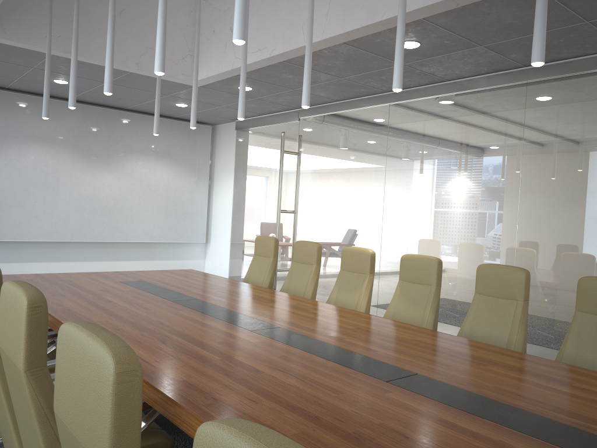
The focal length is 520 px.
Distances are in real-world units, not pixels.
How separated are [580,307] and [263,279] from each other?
12.1 feet

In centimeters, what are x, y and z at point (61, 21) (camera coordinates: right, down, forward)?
(-285, -243, 621)

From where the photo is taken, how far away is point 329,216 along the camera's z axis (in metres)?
8.25

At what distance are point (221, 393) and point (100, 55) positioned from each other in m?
5.52

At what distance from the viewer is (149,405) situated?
2566mm

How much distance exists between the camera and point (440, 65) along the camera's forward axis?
5902 mm

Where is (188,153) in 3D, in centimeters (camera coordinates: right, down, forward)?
(-228, -145, 1065)

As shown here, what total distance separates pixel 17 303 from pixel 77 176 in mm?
8120

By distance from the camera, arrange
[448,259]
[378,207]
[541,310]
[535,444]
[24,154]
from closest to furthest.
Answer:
[535,444] < [541,310] < [448,259] < [378,207] < [24,154]

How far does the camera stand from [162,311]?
13.3ft

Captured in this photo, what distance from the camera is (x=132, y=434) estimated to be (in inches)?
45.2

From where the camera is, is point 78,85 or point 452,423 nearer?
point 452,423

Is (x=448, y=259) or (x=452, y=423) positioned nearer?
(x=452, y=423)

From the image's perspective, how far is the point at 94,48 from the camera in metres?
6.47

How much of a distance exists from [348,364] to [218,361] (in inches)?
28.6

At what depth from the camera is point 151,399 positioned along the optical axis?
2394 millimetres

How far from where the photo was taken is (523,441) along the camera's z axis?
2.00m

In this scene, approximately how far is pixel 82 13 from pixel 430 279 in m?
5.22

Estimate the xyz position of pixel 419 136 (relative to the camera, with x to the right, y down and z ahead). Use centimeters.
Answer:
(162, -117, 694)

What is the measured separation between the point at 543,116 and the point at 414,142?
173 centimetres

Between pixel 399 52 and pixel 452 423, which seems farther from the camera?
pixel 399 52

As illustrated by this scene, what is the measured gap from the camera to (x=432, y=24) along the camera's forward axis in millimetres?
4701

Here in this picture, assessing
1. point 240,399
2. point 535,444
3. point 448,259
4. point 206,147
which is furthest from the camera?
point 206,147
